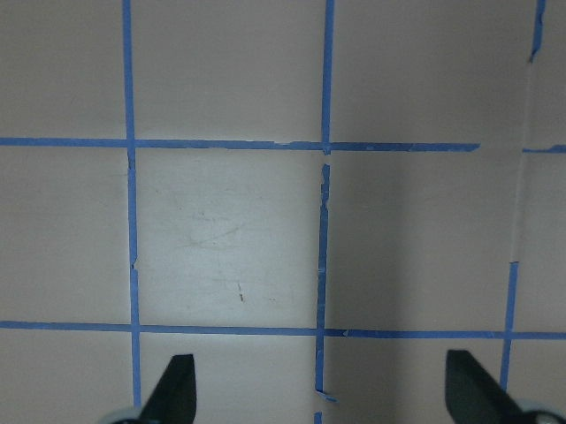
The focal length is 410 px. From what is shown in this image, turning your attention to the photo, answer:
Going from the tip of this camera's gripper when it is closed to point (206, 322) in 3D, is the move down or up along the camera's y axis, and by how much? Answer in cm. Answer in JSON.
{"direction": "down", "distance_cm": 8.4}

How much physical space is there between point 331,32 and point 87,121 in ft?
1.029

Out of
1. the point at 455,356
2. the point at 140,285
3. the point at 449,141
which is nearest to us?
the point at 455,356

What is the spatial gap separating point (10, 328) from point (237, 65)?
452mm

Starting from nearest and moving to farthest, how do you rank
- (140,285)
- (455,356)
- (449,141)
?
(455,356)
(449,141)
(140,285)

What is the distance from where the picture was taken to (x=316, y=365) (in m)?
0.536

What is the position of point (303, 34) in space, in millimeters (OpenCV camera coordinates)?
(21, -212, 483)

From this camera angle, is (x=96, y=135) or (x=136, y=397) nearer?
(x=96, y=135)

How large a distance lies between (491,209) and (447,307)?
135 millimetres

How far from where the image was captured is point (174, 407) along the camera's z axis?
0.393 feet

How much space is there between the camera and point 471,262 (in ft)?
1.687

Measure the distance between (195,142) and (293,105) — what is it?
127mm

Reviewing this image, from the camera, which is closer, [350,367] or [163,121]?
[163,121]

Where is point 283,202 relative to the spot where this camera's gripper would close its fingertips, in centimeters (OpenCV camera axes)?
(-1.5, -7.1, 34.9)

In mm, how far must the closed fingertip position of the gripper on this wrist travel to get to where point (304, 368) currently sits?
404

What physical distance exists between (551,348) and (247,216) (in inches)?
16.79

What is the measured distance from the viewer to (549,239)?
508mm

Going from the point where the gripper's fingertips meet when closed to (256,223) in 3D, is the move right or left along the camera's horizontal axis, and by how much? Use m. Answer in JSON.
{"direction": "left", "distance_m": 0.049}

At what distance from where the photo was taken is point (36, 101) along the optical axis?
500mm

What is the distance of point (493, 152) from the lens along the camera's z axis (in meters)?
0.496

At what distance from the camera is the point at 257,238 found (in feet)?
1.694

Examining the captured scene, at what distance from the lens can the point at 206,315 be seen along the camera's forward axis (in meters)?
0.531

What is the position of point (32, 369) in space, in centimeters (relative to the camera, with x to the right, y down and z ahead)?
(-33.9, 20.9, 54.6)

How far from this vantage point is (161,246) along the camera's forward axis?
1.707 feet

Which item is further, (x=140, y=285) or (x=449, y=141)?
(x=140, y=285)

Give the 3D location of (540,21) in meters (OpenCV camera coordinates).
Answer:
(0.297, -0.224, 0.475)

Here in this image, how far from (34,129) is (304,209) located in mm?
347
